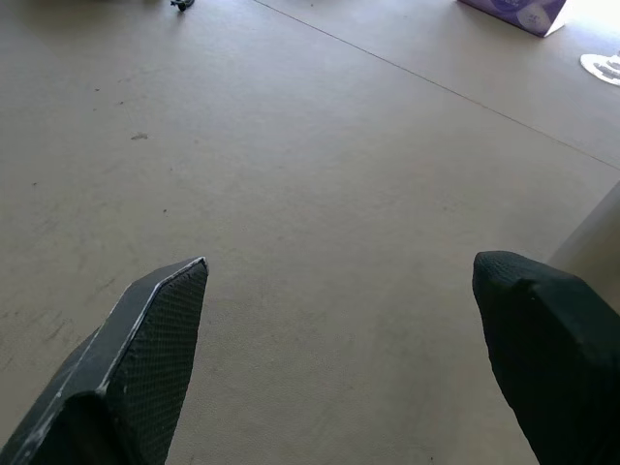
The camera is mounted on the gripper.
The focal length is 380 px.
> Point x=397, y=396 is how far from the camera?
12.8 cm
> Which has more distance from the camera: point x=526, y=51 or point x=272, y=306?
point x=526, y=51
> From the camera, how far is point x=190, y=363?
8.6 cm
